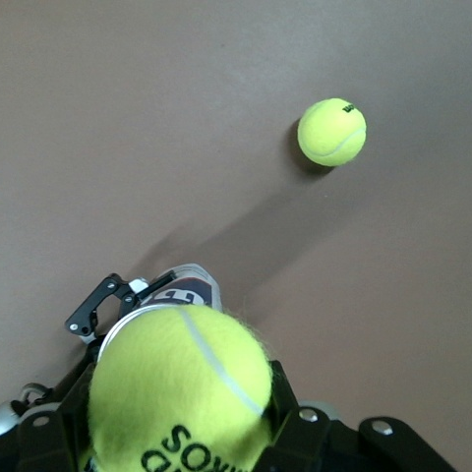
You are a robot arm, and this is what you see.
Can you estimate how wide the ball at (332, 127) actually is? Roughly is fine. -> ~6 centimetres
